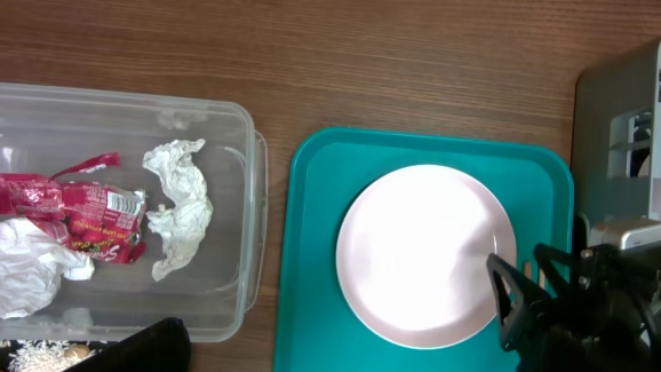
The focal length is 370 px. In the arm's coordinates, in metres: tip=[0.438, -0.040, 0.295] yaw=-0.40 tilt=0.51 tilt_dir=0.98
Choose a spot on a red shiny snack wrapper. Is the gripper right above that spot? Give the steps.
Red shiny snack wrapper: pixel (87, 213)
Going straight down, the gripper lands at: (336, 253)
Gap right in the image ≈ -0.236 m
Gap up in the image ≈ 0.038 m
Image right, in the arm's axes = (cos(yaw), sin(yaw)) = (cos(-0.40), sin(-0.40)) = (0.921, -0.389)
Image up, in the arm's axes = (-sin(yaw), cos(yaw)) = (0.389, 0.921)
Move = gap right × image right + gap up × image up = -0.236 × (0.921, -0.389) + 0.038 × (0.389, 0.921) = (-0.203, 0.127) m
Target = tip + move = (0.438, -0.040) + (-0.203, 0.127) = (0.235, 0.087) m
Distance to move = √((-0.203)² + 0.127²) = 0.239 m
Lined up (within 0.02 m)? 0.239 ≥ 0.02, so no
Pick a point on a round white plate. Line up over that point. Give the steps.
Round white plate: pixel (425, 227)
Going straight down, the gripper lands at: (336, 253)
Gap right in the image ≈ 0.095 m
Gap up in the image ≈ 0.026 m
Image right, in the arm's axes = (cos(yaw), sin(yaw)) = (cos(-0.40), sin(-0.40)) = (0.921, -0.389)
Image up, in the arm's axes = (-sin(yaw), cos(yaw)) = (0.389, 0.921)
Move = gap right × image right + gap up × image up = 0.095 × (0.921, -0.389) + 0.026 × (0.389, 0.921) = (0.098, -0.013) m
Target = tip + move = (0.438, -0.040) + (0.098, -0.013) = (0.536, -0.053) m
Distance to move = √(0.098² + (-0.013)²) = 0.099 m
Lined up before moving (within 0.02 m)? 0.099 ≥ 0.02, so no
